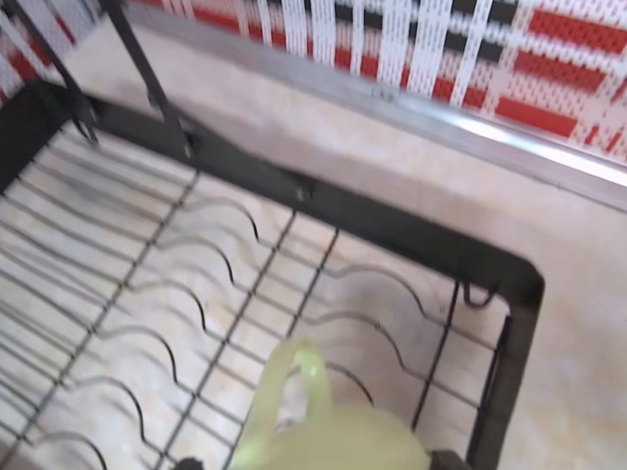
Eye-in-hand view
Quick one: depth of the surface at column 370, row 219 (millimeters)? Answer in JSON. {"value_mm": 267}
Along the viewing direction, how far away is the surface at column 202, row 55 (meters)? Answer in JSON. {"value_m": 0.439}
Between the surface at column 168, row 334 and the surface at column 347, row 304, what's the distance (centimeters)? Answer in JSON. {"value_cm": 12.9}
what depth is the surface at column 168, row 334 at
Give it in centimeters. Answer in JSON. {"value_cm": 27.7}
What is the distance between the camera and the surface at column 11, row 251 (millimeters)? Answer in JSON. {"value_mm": 328}
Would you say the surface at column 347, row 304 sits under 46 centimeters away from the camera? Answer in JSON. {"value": true}
